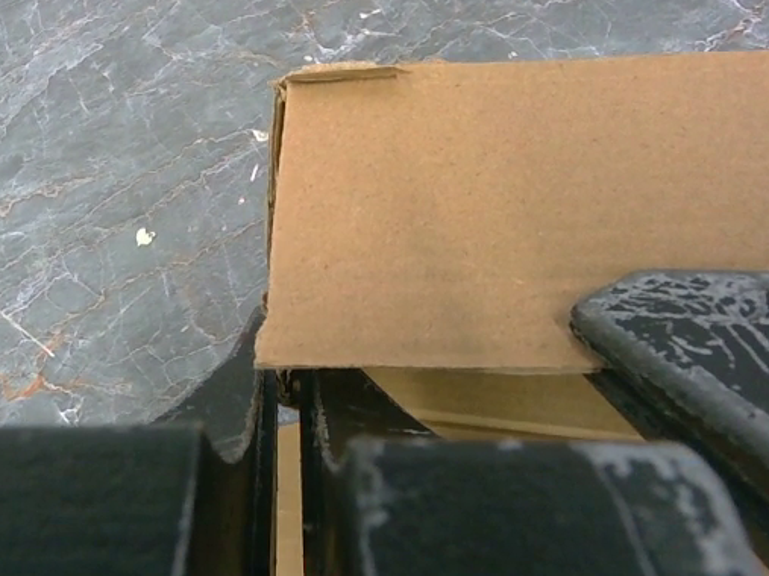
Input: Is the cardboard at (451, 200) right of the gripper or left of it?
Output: right
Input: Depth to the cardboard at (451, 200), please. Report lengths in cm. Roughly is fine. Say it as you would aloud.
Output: ten centimetres
